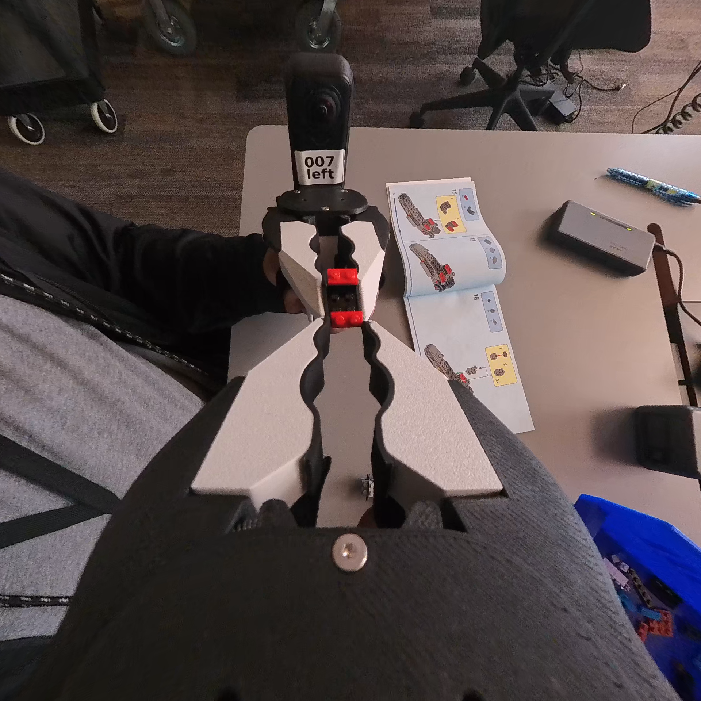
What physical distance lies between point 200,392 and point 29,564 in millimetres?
214

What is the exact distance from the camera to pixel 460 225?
0.409 metres

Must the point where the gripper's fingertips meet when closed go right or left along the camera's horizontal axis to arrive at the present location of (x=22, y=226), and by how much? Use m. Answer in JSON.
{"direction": "left", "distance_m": 0.312}

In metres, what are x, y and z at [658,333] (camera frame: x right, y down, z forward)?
(0.410, -0.023, 0.392)

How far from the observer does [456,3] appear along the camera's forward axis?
1.587 m

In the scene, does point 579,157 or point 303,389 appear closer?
point 303,389

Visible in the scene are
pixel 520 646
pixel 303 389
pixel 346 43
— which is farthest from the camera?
pixel 346 43

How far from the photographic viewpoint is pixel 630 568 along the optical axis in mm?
332

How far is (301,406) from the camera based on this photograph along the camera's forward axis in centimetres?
8.5

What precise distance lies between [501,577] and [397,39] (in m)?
2.228

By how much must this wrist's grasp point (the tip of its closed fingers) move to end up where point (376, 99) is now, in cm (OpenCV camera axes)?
(13.1, -122.5, 130.1)

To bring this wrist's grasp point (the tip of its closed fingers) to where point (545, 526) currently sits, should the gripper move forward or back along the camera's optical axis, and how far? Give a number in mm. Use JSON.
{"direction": "back", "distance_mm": 94}

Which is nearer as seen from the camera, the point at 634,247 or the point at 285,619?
the point at 285,619

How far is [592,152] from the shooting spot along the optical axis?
1.455 ft

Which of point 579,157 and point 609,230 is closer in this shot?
point 609,230

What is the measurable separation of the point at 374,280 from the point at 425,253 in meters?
0.228

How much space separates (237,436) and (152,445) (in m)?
0.287

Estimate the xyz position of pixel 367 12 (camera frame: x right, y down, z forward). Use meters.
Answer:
(0.090, -1.781, 1.551)

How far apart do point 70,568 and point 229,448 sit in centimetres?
27.9

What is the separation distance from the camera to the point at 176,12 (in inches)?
52.34

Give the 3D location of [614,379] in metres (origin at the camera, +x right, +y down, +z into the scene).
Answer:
(0.340, 0.038, 0.379)

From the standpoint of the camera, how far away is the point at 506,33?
0.915 metres

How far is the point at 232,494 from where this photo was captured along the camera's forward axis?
0.206 feet

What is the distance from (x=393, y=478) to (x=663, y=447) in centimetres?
43.6

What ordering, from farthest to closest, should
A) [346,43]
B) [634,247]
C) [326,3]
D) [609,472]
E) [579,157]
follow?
1. [346,43]
2. [326,3]
3. [579,157]
4. [634,247]
5. [609,472]

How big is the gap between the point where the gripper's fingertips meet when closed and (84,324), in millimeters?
289

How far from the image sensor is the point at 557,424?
0.367 m
